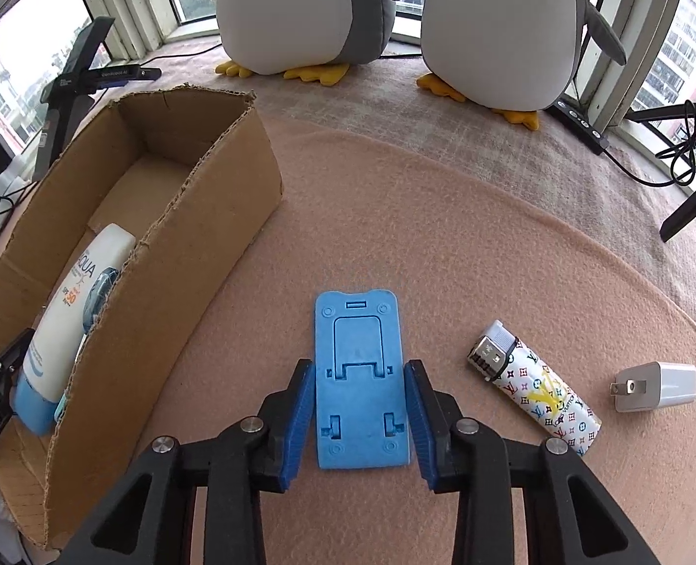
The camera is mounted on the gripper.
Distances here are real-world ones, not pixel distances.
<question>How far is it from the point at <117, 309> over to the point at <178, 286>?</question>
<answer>0.031m</answer>
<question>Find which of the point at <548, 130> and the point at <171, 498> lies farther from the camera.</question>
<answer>The point at <548, 130></answer>
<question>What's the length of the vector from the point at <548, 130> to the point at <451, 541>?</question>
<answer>0.287m</answer>
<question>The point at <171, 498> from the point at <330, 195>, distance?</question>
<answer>0.155m</answer>
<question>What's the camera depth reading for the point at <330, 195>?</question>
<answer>0.164m</answer>
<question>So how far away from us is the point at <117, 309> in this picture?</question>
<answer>0.079m</answer>
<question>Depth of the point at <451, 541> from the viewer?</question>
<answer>0.091m</answer>
